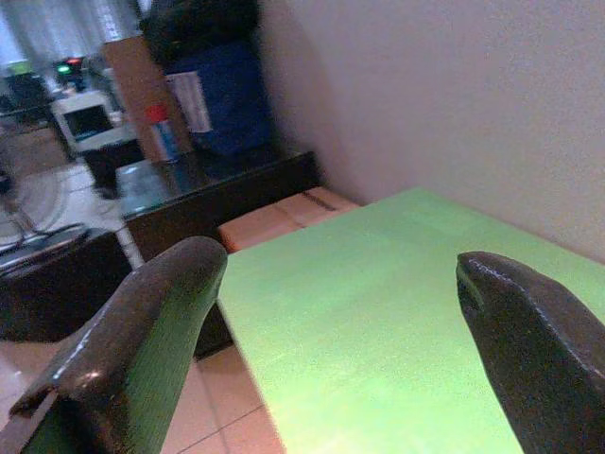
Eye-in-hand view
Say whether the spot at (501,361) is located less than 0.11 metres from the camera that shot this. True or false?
true
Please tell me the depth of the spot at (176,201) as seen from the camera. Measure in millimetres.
886 millimetres
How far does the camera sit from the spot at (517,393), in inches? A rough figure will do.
3 inches
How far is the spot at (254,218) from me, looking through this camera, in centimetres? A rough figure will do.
96 centimetres
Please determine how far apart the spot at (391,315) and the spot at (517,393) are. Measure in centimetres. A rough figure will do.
42 centimetres
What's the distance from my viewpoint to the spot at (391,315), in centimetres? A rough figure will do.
48 centimetres
